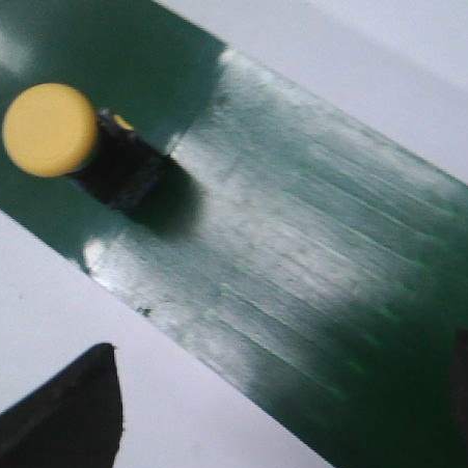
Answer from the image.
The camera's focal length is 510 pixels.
Left of the end effector or right of it, where's the yellow button near x=49, y=127? Tell me briefly. Answer: It's left for the yellow button near x=49, y=127.
By how much should the gripper move forward to bring its tips level with the yellow button near x=49, y=127? A rough figure will do. Tell me briefly. Answer: Estimated 78 mm.
